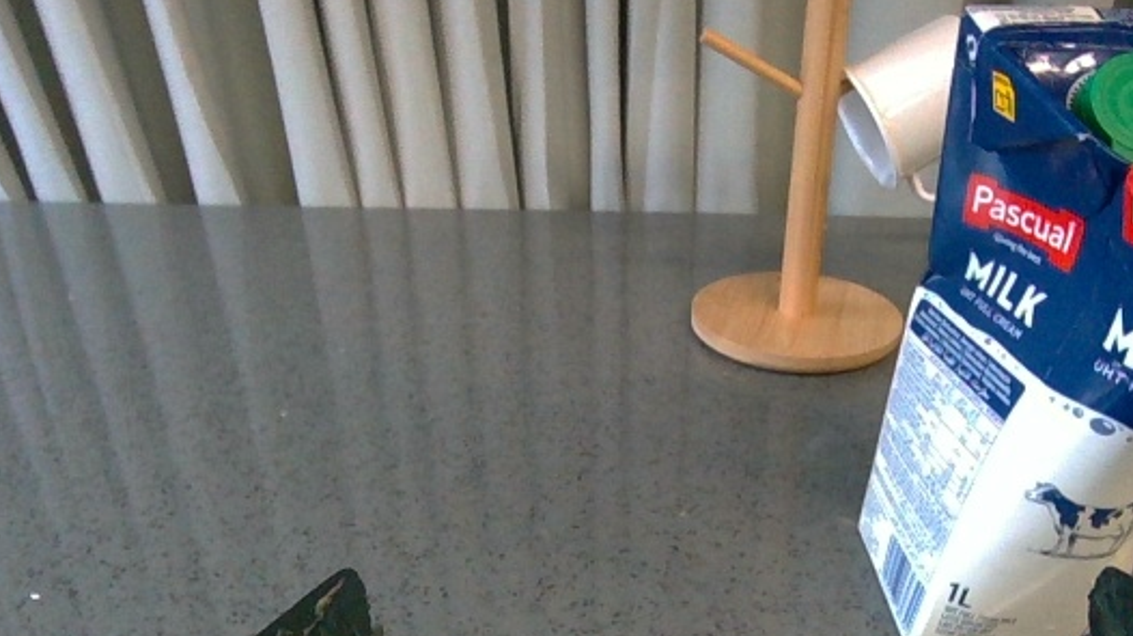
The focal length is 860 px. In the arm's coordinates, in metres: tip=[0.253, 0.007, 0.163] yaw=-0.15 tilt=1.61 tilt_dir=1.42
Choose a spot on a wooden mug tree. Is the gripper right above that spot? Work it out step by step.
Wooden mug tree: at (810, 130)
Going straight down, the gripper lands: below the image
Gap right in the image: about 0.087 m
Gap up in the image: about 0.397 m
Image right, in the arm's axes = (cos(yaw), sin(yaw)) = (cos(-0.15), sin(-0.15)) = (0.989, -0.149)
Image up, in the arm's axes = (-sin(yaw), cos(yaw)) = (0.149, 0.989)
Move = gap right * image right + gap up * image up = 0.087 * (0.989, -0.149) + 0.397 * (0.149, 0.989) = (0.145, 0.380) m
New position = tip + move = (0.253, 0.007) + (0.145, 0.380) = (0.398, 0.387) m
Length of the move = sqrt(0.145^2 + 0.380^2) = 0.407 m
Lined up (within 0.02 m)? 0.407 >= 0.02, so no
